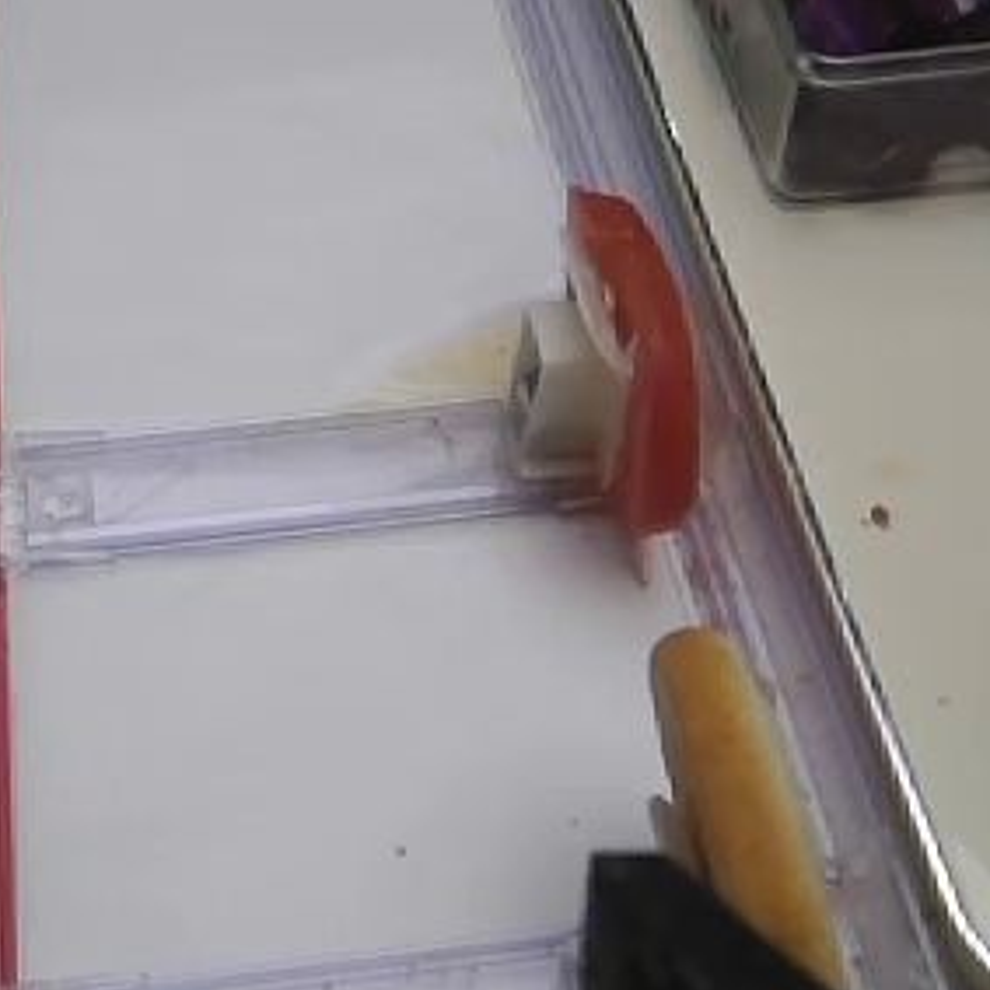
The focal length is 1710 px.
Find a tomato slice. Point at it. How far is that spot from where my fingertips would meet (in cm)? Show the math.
Where the fingertips would meet: pixel (285, 978), depth ≈ 12.1 cm
Tomato slice: pixel (620, 264), depth ≈ 37.0 cm
Ahead = object depth − fingertip depth = 37.0 − 12.1 = 24.9 cm
Right of the fingertips ≈ 7.5 cm
Down from the fingertips ≈ -9.7 cm
Distance = √(ahead² + right² + down²) = √(24.9² + 7.5² + (-9.7)²) = 27.8 cm
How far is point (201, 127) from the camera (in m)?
0.48
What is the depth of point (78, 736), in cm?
37.5
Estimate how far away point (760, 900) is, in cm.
25.3
